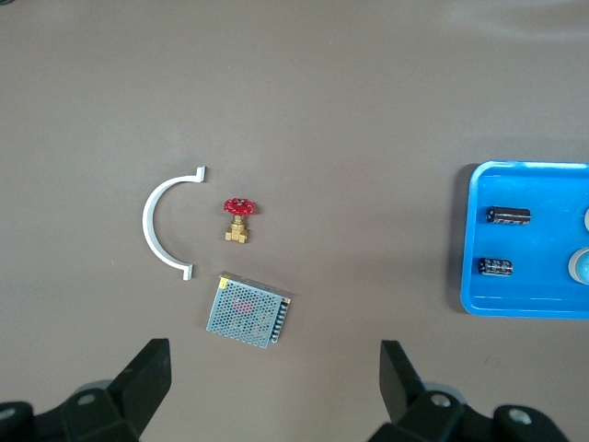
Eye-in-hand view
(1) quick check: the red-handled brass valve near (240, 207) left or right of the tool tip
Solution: Left.
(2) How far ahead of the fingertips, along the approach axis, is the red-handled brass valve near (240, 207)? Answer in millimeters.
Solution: 437 mm.
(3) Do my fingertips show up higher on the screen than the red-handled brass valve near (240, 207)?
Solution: No.
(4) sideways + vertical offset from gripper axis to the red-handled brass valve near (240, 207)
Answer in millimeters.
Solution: 85 mm left and 53 mm up.
